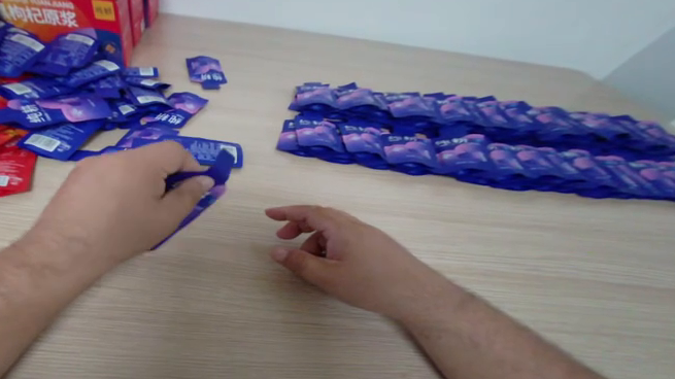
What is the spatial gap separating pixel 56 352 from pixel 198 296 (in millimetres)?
120

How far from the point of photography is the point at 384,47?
888 mm

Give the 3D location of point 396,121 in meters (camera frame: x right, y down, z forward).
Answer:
(0.079, -0.138, 0.601)

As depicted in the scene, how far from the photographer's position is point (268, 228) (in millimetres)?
333

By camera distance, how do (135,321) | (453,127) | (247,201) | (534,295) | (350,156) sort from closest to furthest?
(135,321), (247,201), (534,295), (350,156), (453,127)

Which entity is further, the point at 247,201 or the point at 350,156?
the point at 350,156

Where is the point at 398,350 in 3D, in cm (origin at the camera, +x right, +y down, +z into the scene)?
(5.0, 17.7, 28.2)

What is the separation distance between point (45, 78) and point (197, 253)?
0.388 meters

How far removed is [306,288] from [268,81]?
20.28 inches

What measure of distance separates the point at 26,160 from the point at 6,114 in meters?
0.076

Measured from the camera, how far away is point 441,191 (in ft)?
1.654

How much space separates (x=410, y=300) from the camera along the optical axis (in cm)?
24.2

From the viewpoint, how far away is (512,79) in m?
1.018

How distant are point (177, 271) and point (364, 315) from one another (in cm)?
17.5

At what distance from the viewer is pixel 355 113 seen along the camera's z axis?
58.3cm

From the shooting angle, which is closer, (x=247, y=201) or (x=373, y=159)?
(x=247, y=201)

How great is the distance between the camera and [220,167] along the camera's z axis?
0.780 feet

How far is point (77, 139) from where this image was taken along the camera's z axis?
322mm

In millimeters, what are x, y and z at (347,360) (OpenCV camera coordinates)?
(11, 181, 256)

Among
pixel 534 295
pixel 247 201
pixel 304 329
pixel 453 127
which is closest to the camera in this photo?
pixel 304 329

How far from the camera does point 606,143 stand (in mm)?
689

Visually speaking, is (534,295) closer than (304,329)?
No

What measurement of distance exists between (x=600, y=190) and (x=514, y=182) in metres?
0.128
